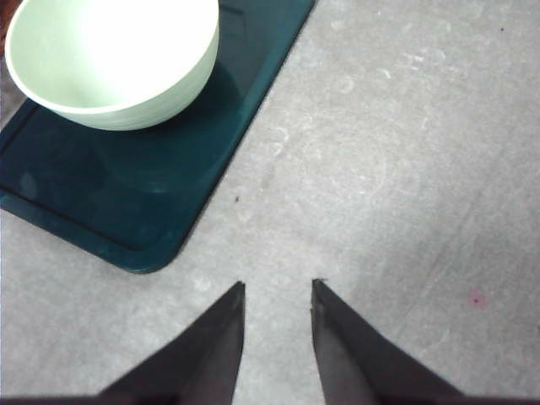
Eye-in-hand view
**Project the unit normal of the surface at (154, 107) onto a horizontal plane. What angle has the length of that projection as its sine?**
80°

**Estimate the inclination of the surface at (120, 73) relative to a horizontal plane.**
28°

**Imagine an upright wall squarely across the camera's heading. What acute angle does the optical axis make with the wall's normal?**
69°

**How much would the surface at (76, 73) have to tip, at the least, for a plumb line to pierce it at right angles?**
56°

